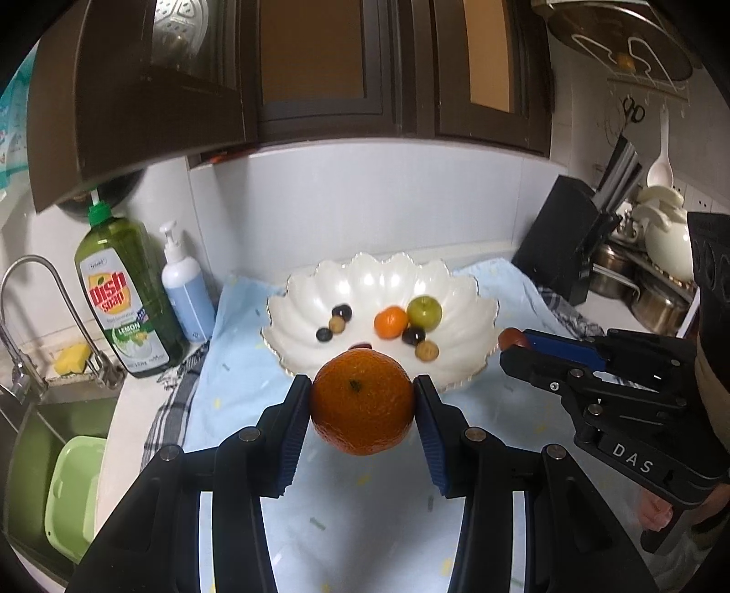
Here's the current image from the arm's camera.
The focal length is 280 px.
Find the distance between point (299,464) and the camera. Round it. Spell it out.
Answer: Twenty-three centimetres.
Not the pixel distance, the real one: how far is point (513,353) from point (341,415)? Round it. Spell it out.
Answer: Ten centimetres.
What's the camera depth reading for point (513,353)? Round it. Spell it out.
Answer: Fourteen centimetres.
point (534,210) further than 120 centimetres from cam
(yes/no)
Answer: No.
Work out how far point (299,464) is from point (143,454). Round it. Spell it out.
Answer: Nineteen centimetres.
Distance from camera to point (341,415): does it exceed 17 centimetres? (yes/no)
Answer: No.
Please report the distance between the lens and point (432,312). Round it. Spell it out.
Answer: Thirty-five centimetres.
